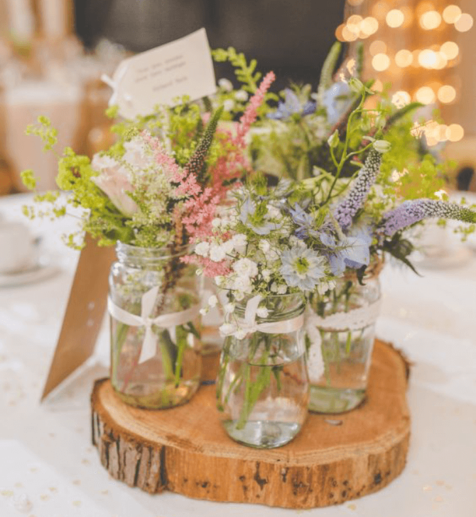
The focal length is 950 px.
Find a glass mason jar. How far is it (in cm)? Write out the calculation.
Location: (154, 326)
Endpoints: (150, 249), (158, 408)
Span in the image = sqrt((158 - 150)^2 + (408 - 249)^2) = 159 px
Physical span: about 13.8 cm
Distance from the camera = focal length * physical span / span in the image = 950 * 13.8 / 159 = 82.5 cm
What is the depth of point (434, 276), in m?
1.188
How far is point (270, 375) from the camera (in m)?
0.768
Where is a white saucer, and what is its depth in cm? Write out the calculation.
Location: (443, 259)
Endpoints: (412, 263), (472, 255)
Span in the image = sqrt((472 - 412)^2 + (263 - 255)^2) = 61 px
Physical span: about 7.7 cm
Distance from the camera = focal length * physical span / span in the image = 950 * 7.7 / 61 = 119.9 cm
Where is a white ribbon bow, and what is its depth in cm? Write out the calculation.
Location: (151, 321)
Endpoints: (109, 313), (196, 317)
Span in the image = sqrt((196 - 109)^2 + (317 - 313)^2) = 87 px
Physical span: about 7.4 cm
Distance from the camera = focal length * physical span / span in the image = 950 * 7.4 / 87 = 80.8 cm
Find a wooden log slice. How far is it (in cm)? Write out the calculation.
Location: (258, 471)
Endpoints: (100, 452), (407, 441)
Span in the image = sqrt((407 - 100)^2 + (452 - 441)^2) = 307 px
Physical span: about 25.2 cm
Distance from the camera = focal length * physical span / span in the image = 950 * 25.2 / 307 = 78.0 cm
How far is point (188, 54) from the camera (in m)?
0.871
